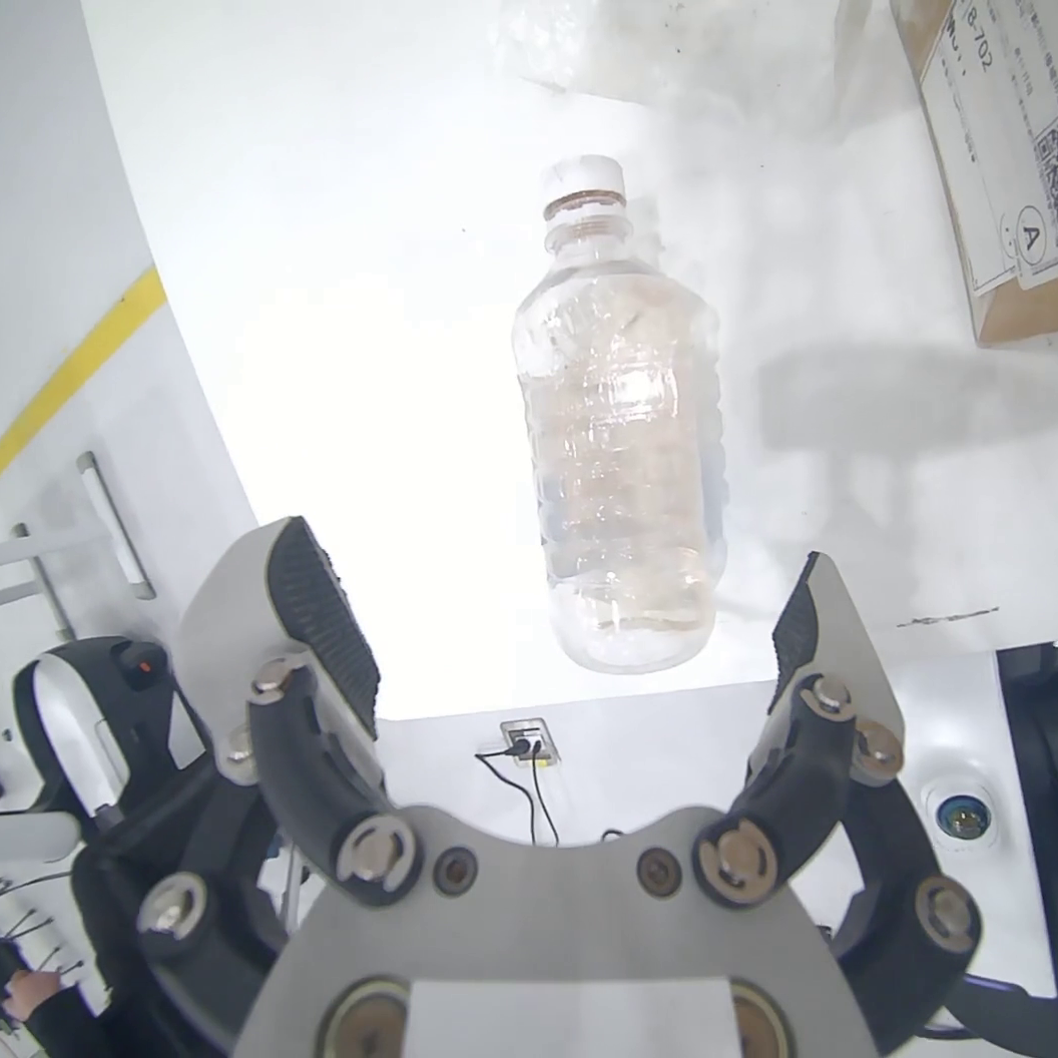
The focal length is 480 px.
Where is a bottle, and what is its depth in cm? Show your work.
Location: (622, 441)
Opposite edges: (603, 156), (635, 673)
Span in pixels = √((635 − 603)² + (673 − 156)²) = 518 px
Physical span ≈ 18.0 cm
Depth = focal length × physical span / span in pixels = 480 × 18.0 / 518 = 16.7 cm
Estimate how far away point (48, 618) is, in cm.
165.3
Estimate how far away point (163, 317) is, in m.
1.121
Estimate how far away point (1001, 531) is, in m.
0.174
